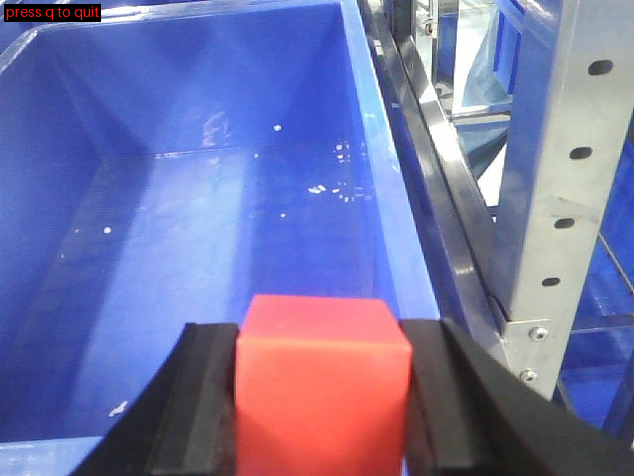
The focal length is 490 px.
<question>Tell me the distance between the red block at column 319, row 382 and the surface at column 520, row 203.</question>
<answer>approximately 10.1 inches</answer>
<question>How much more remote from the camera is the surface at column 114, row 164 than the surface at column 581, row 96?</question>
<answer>approximately 13.7 inches</answer>
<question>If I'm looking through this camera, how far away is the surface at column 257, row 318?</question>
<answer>approximately 4.3 inches</answer>
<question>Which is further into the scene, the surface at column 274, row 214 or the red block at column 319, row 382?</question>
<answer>the surface at column 274, row 214</answer>
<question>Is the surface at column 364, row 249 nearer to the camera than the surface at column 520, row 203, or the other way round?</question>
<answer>the surface at column 520, row 203</answer>
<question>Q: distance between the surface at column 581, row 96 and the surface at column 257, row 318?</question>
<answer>approximately 9.2 inches</answer>
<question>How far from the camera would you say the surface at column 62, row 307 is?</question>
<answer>approximately 17.8 inches</answer>
